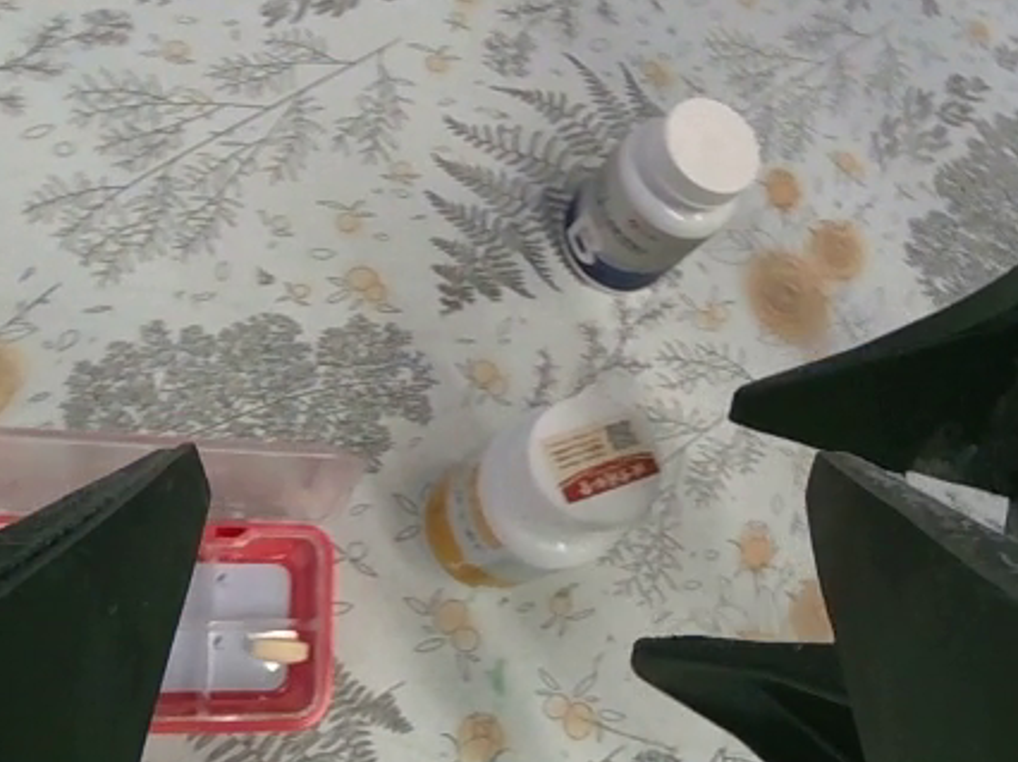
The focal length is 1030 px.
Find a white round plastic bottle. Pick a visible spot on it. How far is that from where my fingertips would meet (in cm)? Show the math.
Where the fingertips would meet: at (501, 475), depth ≈ 14.9 cm
White round plastic bottle: at (648, 209), depth ≈ 37.9 cm
Forward = object depth - fingertip depth = 37.9 - 14.9 = 23.0 cm
Right of the fingertips ≈ 5.1 cm
Down from the fingertips ≈ -6.9 cm
Distance = √(forward² + right² + down²) = √(23.0² + 5.1² + (-6.9)²) = 24.5 cm
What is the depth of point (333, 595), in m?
0.36
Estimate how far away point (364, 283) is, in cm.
40.2
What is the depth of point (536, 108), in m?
0.46
